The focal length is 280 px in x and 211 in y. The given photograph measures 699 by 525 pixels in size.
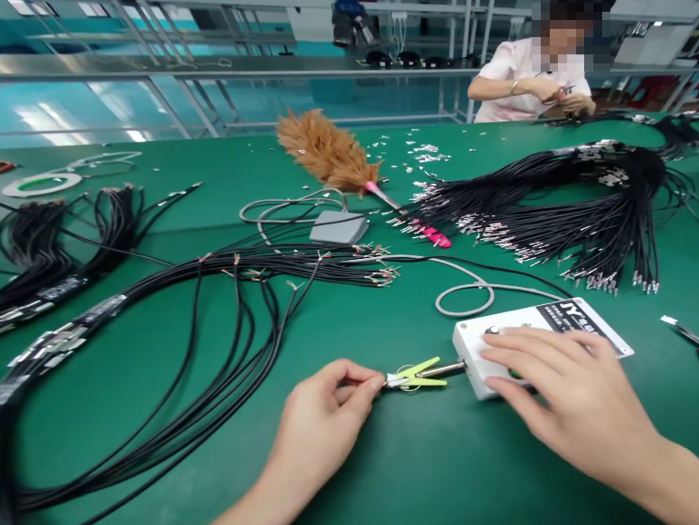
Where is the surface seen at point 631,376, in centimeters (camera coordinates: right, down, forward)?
(30.2, 16.8, 24.4)

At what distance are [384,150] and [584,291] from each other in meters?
0.690

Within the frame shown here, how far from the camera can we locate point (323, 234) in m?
0.494

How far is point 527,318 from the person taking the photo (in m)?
0.267

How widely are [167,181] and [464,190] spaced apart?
65.3cm

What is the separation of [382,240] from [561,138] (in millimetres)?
840

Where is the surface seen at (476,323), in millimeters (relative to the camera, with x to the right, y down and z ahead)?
(131, 86, 278)

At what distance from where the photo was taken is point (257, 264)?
0.470 meters

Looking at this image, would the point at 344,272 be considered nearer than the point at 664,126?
Yes

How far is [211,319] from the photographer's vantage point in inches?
16.72

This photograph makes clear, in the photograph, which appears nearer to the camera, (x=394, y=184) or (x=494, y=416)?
(x=494, y=416)

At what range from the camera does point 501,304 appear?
0.343 meters

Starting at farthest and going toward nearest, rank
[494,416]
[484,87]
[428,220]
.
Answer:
[484,87] → [428,220] → [494,416]

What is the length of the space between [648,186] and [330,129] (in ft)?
2.324

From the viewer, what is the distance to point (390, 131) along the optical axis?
0.917 meters

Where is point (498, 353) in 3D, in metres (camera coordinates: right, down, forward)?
(0.118, 0.099, 0.210)

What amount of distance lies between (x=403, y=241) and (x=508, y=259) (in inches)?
6.98

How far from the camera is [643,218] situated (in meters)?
0.354

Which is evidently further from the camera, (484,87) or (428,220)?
(484,87)

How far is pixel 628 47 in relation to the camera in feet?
6.077

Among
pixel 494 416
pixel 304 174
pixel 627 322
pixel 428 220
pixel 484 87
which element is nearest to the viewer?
pixel 494 416

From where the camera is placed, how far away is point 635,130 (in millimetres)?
736

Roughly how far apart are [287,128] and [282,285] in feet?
2.011
